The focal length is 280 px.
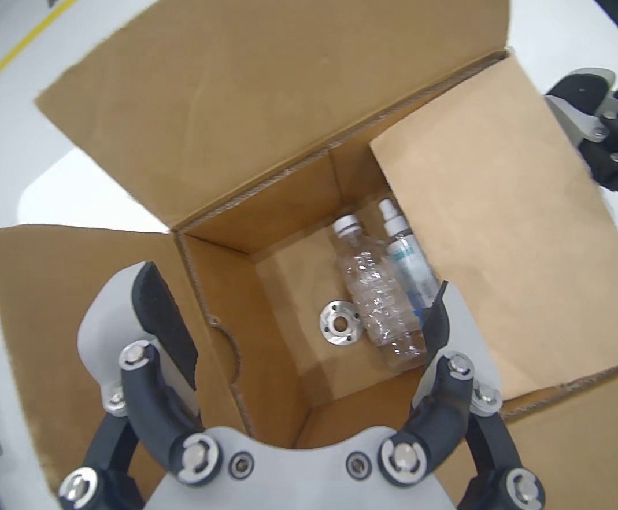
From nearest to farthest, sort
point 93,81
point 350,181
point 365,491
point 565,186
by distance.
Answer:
point 365,491 < point 93,81 < point 565,186 < point 350,181

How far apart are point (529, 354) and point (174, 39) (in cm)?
29.4

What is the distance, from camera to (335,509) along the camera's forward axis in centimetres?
4.8

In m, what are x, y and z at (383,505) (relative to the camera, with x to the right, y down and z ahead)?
(0.015, 0.048, 0.049)

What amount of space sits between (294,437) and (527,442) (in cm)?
19.4

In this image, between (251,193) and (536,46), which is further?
(536,46)

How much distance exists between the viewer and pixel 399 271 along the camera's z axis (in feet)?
1.00

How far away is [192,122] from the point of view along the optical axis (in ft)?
0.60

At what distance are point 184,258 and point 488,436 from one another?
237 mm

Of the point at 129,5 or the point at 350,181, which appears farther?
the point at 129,5

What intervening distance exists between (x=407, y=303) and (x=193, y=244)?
0.23 meters

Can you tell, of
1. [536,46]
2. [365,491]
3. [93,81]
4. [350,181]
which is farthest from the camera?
[536,46]

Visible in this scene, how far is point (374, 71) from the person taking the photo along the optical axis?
189mm

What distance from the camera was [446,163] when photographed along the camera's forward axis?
0.687ft

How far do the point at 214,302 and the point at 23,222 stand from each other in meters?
0.53

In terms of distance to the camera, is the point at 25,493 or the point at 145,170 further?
the point at 25,493

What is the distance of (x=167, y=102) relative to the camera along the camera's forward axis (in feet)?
0.56

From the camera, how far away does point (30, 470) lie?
111.0 cm

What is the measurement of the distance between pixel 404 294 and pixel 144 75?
28.6 cm

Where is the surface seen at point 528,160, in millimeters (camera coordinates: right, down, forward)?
(154, -66, 192)

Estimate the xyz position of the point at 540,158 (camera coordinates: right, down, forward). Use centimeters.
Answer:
(16.2, -6.8, 19.1)

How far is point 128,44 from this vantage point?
0.480 ft

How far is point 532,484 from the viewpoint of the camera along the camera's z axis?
6.1cm
